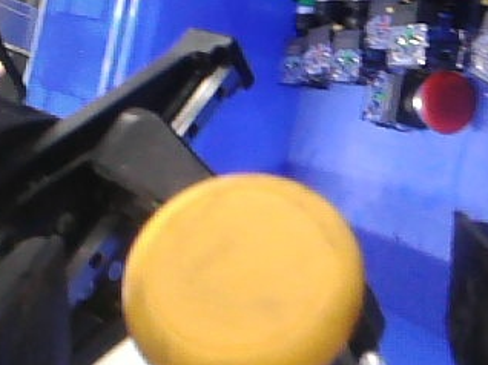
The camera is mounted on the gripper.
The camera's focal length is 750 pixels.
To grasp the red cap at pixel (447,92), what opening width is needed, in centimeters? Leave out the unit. 3.3
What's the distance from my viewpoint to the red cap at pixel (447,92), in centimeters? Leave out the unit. 45.4
